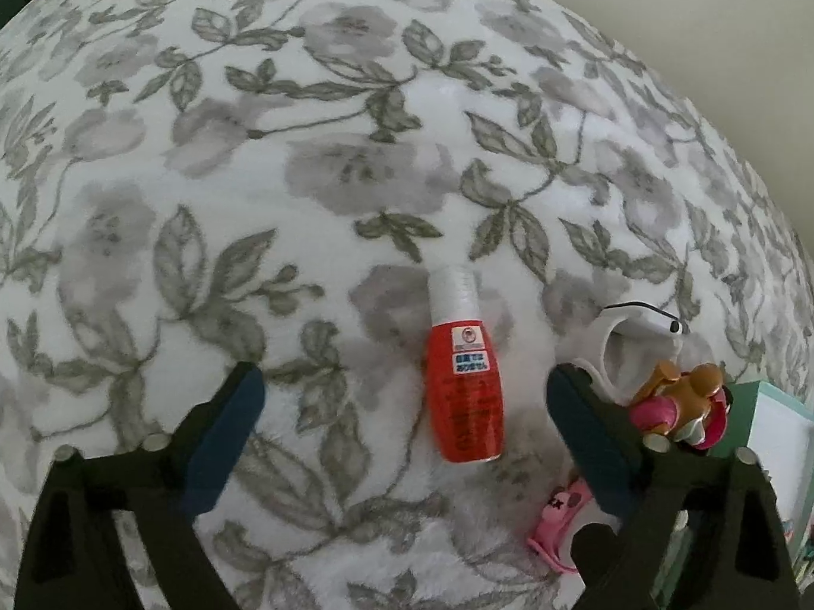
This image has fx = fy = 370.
The white cap is how far from the camera, in inches? Round it. Leave out the unit.
=> 5
Camera distance of the floral bedspread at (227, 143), in inches? Round it. Leave out the unit.
=> 6
